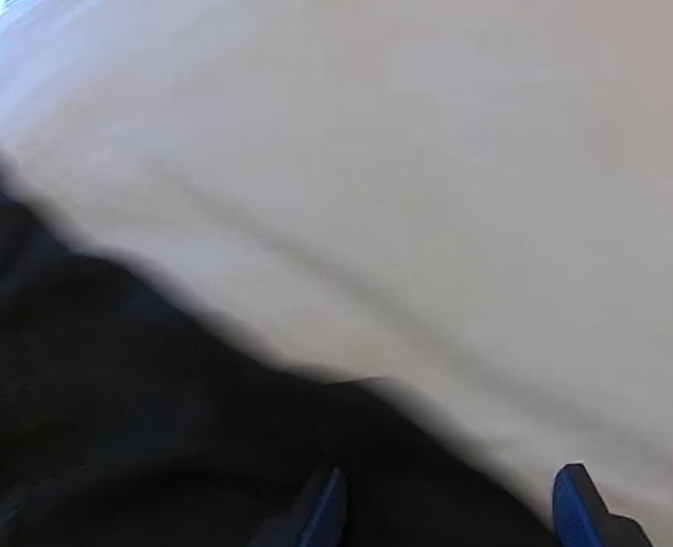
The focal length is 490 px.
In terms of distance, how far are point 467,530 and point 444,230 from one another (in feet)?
0.347

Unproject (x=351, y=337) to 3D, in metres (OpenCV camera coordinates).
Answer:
(0.005, 0.021, 0.157)

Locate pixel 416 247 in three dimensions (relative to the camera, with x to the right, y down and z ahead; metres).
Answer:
(0.029, -0.009, 0.174)

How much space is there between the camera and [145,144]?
0.809 feet

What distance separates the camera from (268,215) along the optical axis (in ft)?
0.643

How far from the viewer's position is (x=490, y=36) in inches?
10.05

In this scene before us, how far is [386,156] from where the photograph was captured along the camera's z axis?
204 mm

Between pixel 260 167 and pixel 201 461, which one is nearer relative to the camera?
pixel 201 461

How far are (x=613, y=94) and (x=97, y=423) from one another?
275 mm

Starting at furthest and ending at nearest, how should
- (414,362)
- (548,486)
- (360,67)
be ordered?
(360,67) > (414,362) > (548,486)

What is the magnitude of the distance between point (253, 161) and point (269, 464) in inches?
5.37

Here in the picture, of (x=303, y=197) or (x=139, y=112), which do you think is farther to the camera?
(x=139, y=112)

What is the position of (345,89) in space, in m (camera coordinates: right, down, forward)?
(0.001, -0.095, 0.239)

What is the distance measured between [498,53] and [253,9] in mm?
192

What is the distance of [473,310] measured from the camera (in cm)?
15.5

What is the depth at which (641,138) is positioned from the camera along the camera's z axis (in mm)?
192

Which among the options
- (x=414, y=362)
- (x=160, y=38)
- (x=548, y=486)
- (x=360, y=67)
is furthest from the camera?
(x=160, y=38)

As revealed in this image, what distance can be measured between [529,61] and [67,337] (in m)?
0.260

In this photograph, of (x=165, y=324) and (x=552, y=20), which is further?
(x=552, y=20)

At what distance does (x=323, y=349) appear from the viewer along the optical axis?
0.514 feet

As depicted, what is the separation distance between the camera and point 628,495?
11.1 cm

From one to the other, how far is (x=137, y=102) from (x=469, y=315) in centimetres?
24.6

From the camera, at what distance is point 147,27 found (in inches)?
14.22
